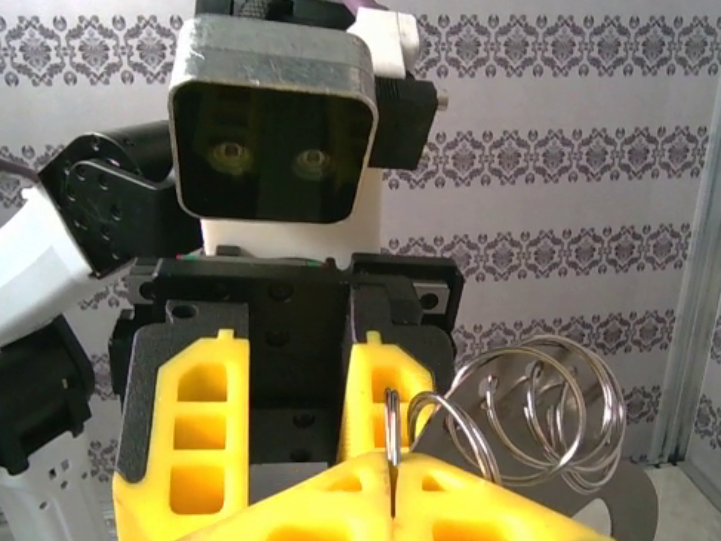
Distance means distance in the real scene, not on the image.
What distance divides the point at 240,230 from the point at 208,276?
30 millimetres

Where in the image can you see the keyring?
[393,421]

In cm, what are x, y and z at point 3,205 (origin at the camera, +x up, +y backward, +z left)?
(7.6, -69.1, 41.2)

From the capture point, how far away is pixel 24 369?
403 mm

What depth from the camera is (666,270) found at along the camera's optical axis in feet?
2.687

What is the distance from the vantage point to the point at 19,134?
664mm

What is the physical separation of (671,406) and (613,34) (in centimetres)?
57.5

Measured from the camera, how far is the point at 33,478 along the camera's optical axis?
415mm

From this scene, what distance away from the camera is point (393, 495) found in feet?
0.253

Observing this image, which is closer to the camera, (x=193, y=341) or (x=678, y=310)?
(x=193, y=341)

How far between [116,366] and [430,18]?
1.989 feet

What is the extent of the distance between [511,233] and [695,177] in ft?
0.878

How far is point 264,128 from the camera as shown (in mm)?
124

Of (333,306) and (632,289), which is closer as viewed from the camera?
(333,306)

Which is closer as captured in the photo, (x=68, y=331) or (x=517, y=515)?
(x=517, y=515)

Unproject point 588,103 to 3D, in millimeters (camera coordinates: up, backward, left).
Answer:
(212, -717, -288)

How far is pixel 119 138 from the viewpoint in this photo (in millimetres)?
254

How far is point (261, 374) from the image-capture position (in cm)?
17.3
